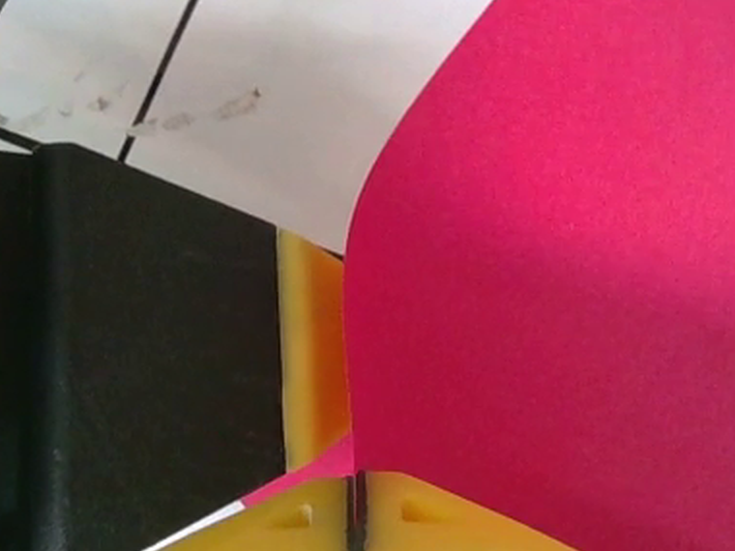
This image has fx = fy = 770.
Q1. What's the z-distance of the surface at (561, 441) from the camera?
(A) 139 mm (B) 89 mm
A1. A

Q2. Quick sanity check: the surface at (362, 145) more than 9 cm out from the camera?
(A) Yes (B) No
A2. A

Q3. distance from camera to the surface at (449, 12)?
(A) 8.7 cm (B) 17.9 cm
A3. B

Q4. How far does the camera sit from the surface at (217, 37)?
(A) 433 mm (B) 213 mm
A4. B

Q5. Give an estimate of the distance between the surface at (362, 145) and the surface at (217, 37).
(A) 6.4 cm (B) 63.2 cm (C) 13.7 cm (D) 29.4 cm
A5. A

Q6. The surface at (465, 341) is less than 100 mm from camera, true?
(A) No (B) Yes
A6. A

